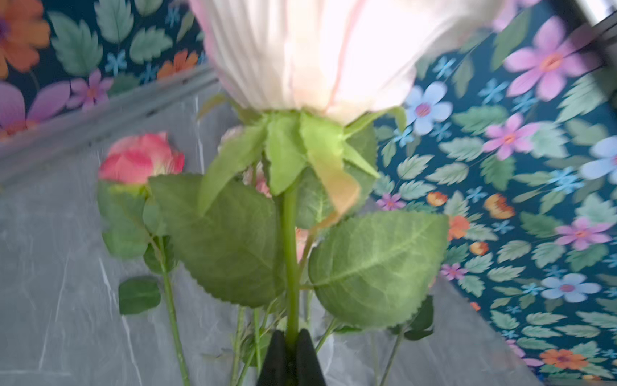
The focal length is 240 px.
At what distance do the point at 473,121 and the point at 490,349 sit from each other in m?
0.526

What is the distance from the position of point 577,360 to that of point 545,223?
0.436 meters

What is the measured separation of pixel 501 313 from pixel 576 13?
619 mm

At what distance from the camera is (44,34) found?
0.231 m

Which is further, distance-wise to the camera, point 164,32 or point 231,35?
point 164,32

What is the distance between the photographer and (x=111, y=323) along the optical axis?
0.206 m

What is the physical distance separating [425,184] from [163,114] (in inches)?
19.93

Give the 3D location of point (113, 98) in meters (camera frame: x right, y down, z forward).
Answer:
(-0.275, -0.124, 0.332)

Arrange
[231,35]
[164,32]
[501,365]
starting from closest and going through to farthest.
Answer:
[231,35], [164,32], [501,365]

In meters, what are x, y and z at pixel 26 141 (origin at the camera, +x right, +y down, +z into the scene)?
(-0.303, -0.052, 0.246)

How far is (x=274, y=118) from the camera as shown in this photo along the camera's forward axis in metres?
0.066

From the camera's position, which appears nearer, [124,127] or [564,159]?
[124,127]

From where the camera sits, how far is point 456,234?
0.575 m

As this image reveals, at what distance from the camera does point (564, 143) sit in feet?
1.372

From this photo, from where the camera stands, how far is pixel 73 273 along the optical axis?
0.205m

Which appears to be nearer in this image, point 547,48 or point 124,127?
point 124,127

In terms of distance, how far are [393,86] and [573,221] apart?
625 mm

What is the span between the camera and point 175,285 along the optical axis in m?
0.249

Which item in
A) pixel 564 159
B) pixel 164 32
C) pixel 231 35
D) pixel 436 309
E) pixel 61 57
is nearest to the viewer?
pixel 231 35

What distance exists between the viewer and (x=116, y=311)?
0.693 ft

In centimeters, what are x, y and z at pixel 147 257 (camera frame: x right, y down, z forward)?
(-16.2, 6.1, 23.3)

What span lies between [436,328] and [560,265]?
0.933 ft

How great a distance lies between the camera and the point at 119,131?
29.1cm
